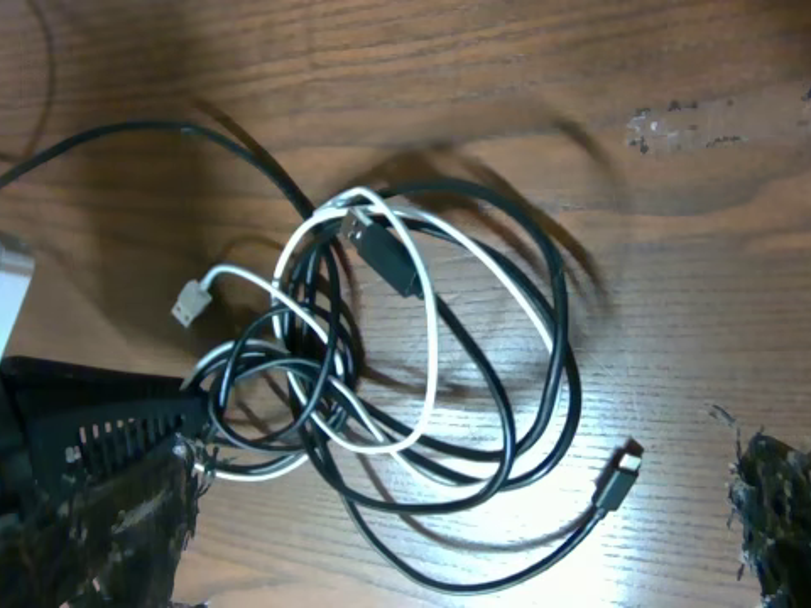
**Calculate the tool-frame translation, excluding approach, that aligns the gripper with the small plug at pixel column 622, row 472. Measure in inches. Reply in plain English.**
The alignment correction needed for the small plug at pixel column 622, row 472 in the gripper's own frame is 2.8 in to the right and 3.4 in down.

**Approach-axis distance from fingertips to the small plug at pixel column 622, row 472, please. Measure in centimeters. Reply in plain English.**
Only counting the approach direction, the small plug at pixel column 622, row 472 is forward of the fingertip plane by 10.5 cm.

